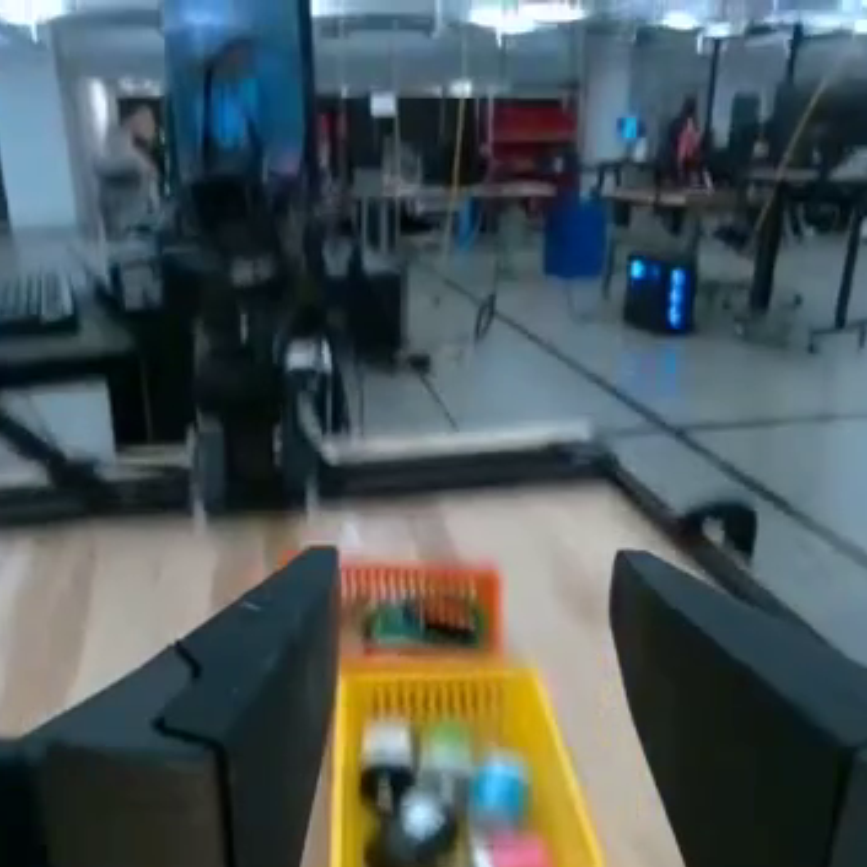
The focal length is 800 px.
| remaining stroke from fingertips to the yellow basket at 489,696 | 28.1 cm |
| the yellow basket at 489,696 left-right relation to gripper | right |
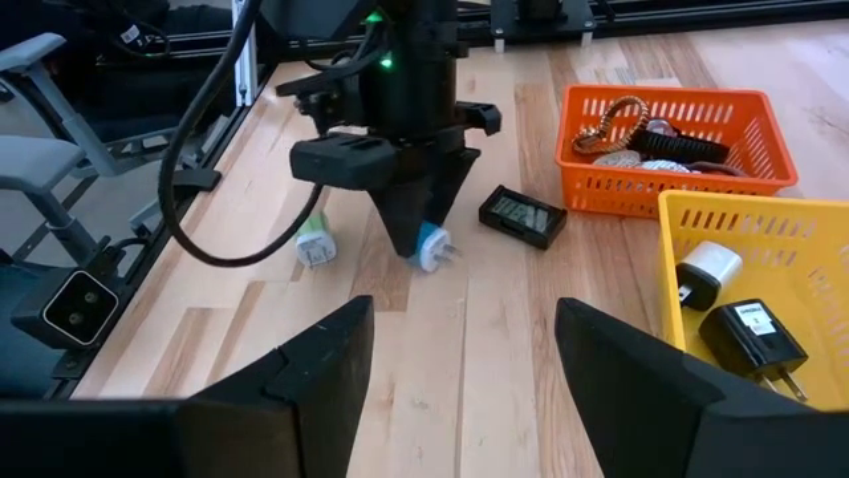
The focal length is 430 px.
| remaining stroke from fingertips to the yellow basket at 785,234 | 16.6 cm |
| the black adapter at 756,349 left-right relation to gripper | right |
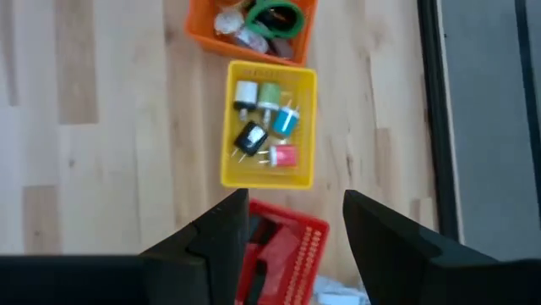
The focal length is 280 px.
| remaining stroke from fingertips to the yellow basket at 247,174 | 25.0 cm |
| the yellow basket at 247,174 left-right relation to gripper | left |
